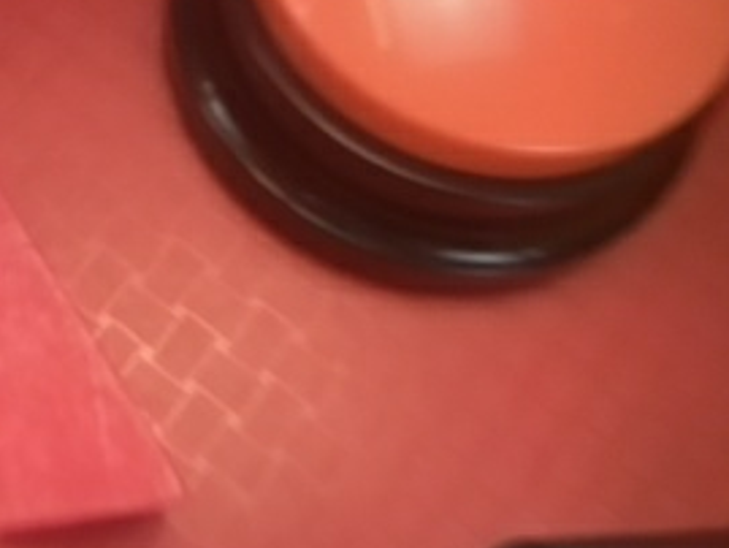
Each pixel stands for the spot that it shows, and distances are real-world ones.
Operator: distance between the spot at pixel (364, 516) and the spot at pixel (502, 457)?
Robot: approx. 24mm
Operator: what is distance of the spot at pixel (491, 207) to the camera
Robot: approx. 131mm
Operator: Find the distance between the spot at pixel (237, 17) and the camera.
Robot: approx. 127mm
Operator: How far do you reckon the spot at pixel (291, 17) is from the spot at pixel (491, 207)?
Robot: approx. 38mm
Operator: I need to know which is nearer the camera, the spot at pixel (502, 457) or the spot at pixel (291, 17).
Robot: the spot at pixel (291, 17)
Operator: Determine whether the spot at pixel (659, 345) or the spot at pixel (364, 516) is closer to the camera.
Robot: the spot at pixel (364, 516)
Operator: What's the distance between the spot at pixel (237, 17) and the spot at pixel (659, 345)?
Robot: approx. 86mm
